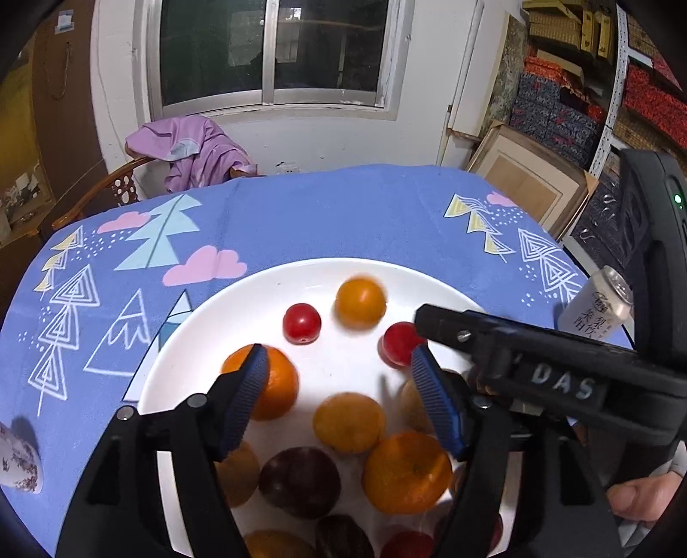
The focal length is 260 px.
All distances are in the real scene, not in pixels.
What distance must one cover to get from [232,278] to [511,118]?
1.59 metres

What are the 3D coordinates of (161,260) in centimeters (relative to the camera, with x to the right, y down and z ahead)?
(-18.8, -2.4, 23.2)

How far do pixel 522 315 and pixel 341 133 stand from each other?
1.11m

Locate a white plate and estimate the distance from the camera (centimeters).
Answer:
[206,326], 15.7 centimeters

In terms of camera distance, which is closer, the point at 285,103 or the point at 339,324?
the point at 339,324

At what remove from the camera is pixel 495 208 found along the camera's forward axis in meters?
0.36

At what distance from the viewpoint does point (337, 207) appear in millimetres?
314

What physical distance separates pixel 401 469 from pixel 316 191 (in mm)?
320

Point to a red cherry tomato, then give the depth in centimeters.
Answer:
[399, 343], 16.3 centimeters

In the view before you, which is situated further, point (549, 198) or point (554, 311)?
point (549, 198)

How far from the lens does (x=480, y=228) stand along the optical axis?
31.7cm

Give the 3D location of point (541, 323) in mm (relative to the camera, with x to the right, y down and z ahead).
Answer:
(221, 44, 225)

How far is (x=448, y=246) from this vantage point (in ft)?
0.95

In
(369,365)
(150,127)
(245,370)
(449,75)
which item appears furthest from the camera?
(449,75)

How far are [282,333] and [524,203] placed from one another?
3.922 feet

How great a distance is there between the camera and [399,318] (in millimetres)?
199

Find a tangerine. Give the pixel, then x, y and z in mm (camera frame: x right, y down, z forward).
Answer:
(275, 382), at (-34, 52, 128)

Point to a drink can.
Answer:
(597,304)

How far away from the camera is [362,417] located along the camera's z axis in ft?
0.39

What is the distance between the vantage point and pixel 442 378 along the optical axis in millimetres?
87

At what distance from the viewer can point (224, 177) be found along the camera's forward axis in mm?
618

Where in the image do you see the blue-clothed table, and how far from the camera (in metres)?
[343, 214], 0.305 metres
